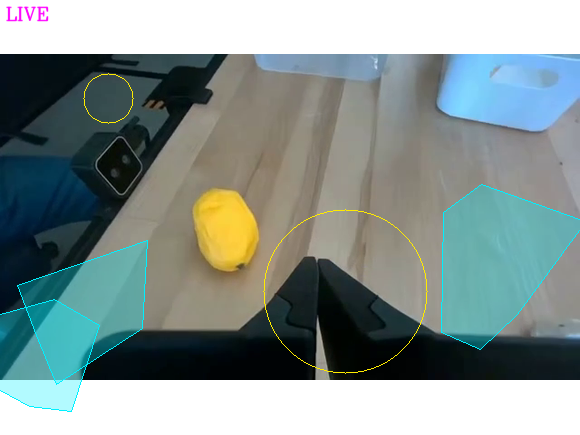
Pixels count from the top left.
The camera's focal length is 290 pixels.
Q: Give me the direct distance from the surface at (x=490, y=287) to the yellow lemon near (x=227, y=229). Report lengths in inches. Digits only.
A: 8.2
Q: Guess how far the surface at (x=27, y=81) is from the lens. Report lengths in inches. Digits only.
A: 68.4
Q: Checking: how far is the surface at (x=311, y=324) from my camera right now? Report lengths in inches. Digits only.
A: 2.4
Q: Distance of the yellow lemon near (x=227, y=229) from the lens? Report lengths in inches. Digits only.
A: 8.4
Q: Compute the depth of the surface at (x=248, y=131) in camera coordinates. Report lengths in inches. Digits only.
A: 13.5
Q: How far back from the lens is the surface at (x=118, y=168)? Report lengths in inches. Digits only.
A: 10.6
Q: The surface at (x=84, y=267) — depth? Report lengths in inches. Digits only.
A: 9.7
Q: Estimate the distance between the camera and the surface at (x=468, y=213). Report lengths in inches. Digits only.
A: 10.5
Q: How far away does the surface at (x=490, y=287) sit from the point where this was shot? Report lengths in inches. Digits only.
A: 8.9
